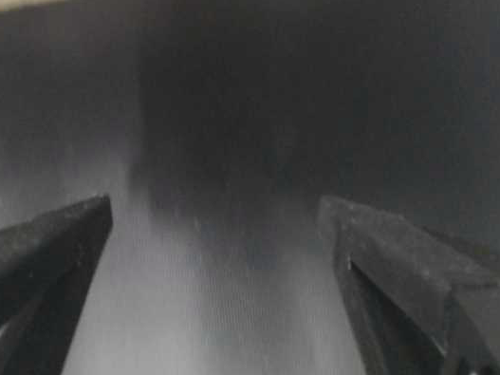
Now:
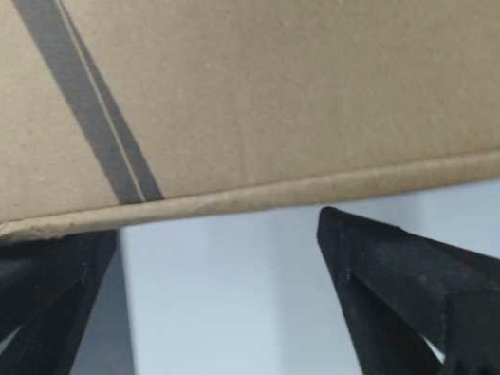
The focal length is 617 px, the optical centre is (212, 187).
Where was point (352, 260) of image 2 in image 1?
on the gripper
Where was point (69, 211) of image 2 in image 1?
moved
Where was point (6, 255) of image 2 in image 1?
on the gripper
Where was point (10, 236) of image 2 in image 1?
moved
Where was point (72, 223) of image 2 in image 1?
moved
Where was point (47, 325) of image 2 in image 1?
on the gripper
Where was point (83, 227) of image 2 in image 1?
moved
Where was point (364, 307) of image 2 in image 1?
on the gripper
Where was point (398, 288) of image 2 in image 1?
on the gripper
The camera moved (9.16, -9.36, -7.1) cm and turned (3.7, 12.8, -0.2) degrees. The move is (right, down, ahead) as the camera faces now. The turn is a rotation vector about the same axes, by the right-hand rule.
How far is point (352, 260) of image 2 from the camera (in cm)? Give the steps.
In image 1: it moves with the camera, so can't triangulate
Estimated depth ≈ 12.7 cm
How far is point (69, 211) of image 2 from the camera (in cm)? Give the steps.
In image 1: it moved, so can't triangulate
Estimated depth ≈ 10.1 cm
